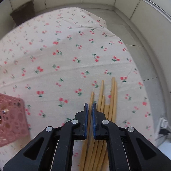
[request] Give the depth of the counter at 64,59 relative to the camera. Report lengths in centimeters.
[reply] About 14.0 cm.
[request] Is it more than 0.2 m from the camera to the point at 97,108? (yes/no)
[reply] No.
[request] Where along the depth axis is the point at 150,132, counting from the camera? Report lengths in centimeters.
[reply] About 11.2 cm.
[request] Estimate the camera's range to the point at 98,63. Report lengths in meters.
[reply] About 0.144 m.
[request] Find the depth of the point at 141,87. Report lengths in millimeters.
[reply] About 138 mm.
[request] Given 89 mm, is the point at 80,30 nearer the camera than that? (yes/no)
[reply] No.
